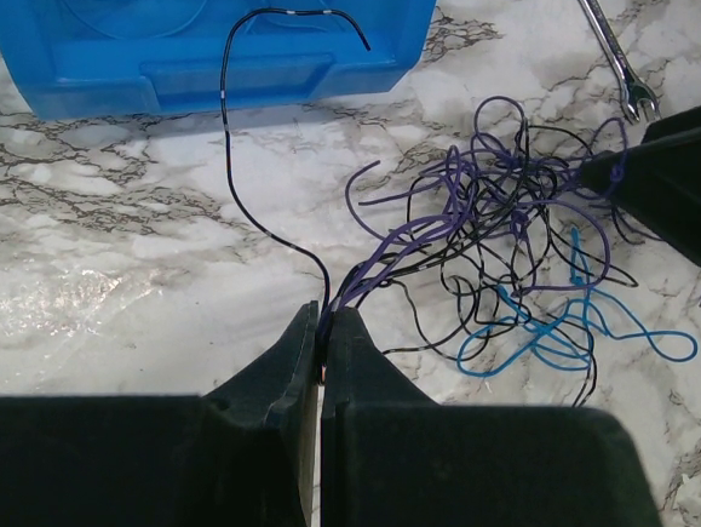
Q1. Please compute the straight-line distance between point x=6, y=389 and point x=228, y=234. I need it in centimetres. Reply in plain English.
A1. About 10.8 centimeters.

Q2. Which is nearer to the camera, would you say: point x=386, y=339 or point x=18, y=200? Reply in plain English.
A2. Point x=18, y=200 is nearer the lens.

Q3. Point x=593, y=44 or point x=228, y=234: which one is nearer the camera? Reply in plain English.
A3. Point x=228, y=234 sits closer.

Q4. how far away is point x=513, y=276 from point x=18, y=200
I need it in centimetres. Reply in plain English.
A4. That's roughly 24.9 centimeters.

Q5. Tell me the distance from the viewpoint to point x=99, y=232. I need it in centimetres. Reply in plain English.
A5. Approximately 20.4 centimeters.

